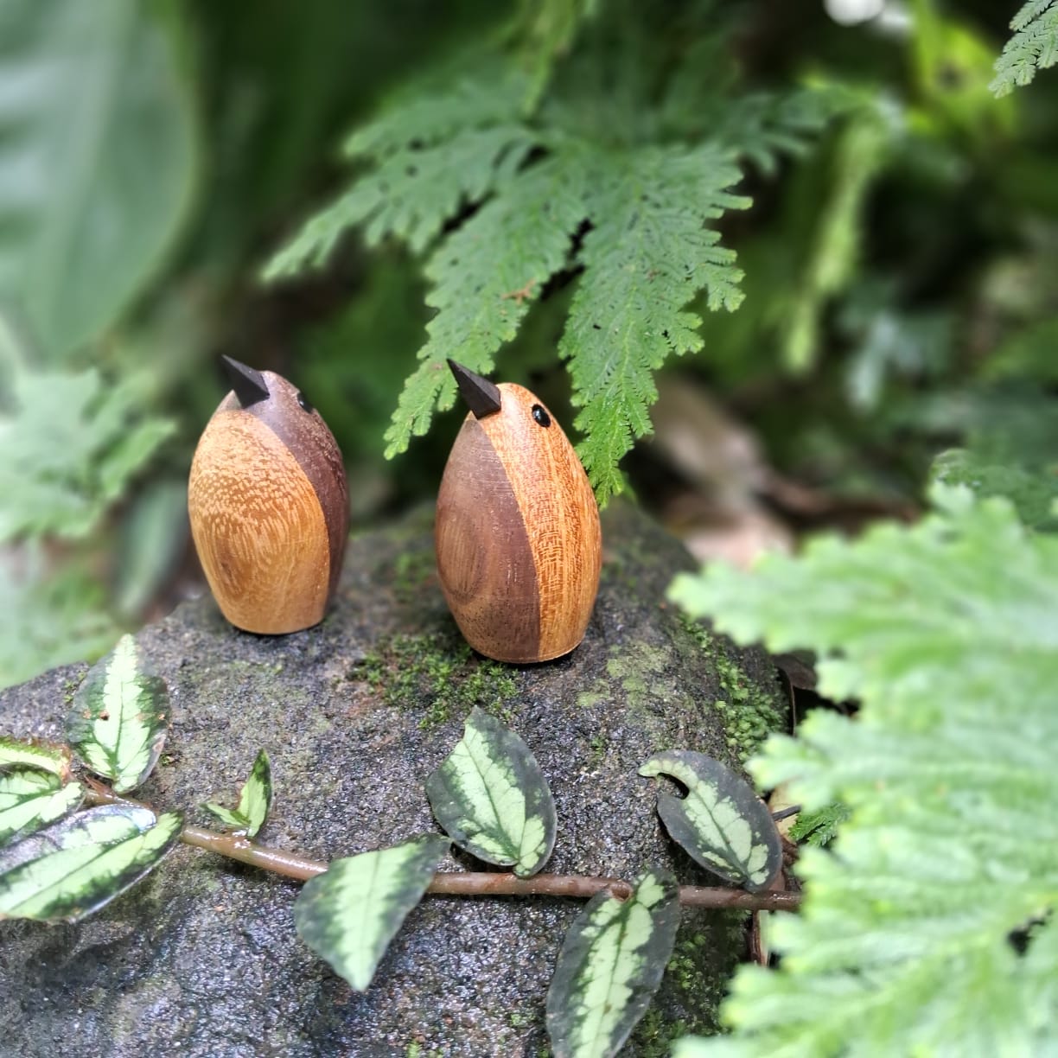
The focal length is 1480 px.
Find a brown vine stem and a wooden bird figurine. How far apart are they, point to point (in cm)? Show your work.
Brown vine stem: at (452, 876), depth ≈ 33.4 cm
Wooden bird figurine: at (515, 527), depth ≈ 35.3 cm
Difference in the image plane ≈ 8.0 cm
Depth difference = 35.3 - 33.4 = 1.9 cm
Total distance = √(difference in the image plane² + depth difference²) = √(8.0² + 1.9²) = 8.2 cm
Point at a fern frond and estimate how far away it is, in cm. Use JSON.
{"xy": [645, 288], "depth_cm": 36.9}
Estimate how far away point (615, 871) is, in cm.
34.1
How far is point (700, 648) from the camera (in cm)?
39.1
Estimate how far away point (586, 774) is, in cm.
35.4
